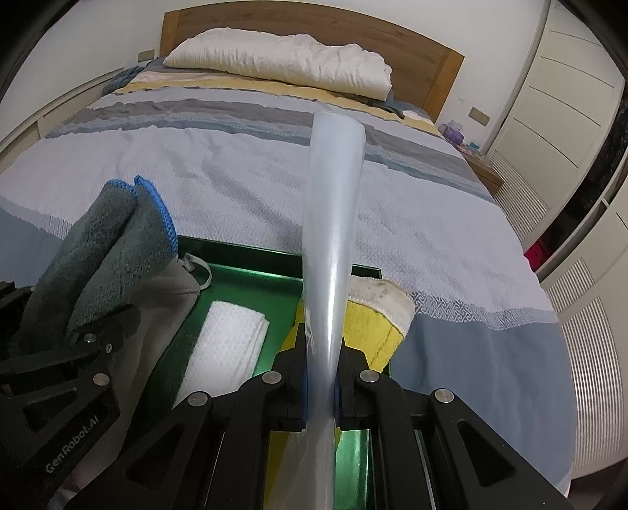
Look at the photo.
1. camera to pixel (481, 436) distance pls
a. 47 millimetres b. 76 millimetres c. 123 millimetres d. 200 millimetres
a
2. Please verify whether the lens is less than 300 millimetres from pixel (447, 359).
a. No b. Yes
b
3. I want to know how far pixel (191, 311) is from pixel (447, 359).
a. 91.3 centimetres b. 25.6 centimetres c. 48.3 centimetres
b
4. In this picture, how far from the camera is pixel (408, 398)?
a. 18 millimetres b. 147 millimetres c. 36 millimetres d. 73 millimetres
d
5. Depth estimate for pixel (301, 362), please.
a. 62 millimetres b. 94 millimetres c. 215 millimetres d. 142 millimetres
b
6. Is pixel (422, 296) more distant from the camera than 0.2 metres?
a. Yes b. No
a
